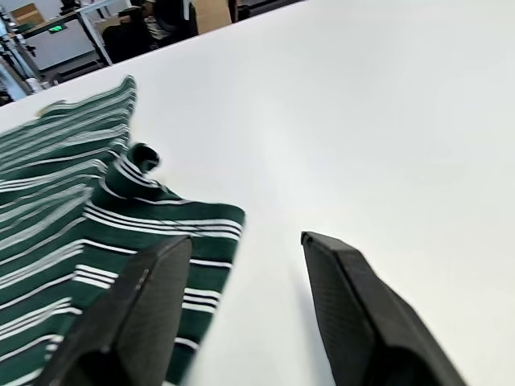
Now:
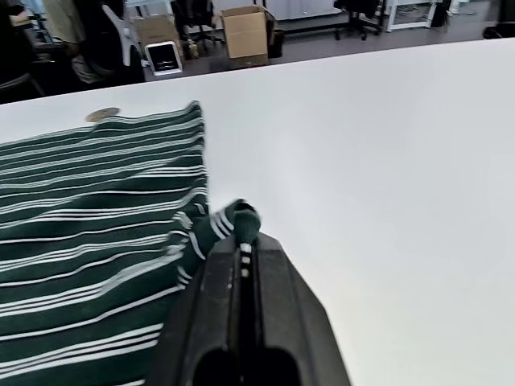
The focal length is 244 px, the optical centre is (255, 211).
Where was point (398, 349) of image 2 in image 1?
[289, 230]
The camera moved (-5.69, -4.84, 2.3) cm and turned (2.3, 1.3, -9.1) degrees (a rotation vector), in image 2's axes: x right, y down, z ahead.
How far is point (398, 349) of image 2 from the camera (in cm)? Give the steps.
Same point in image 1: (289, 230)
Lens distortion: small
With the camera's turn undone = (289, 230) rotated by (-2.3, -1.3, 9.1) degrees = (279, 245)
Parallax in x = 279 - 398 = -119 px
Pixels from centre = 279 - 255 = 24 px
Depth = (focal length · move right - pixels from centre · move ahead) / parallax = (244 · (-5.69) - 24 · 2.3) / (-119) = (-1388.36 - 55.2) / (-119) = -1443.56 / (-119) = 12.1 cm
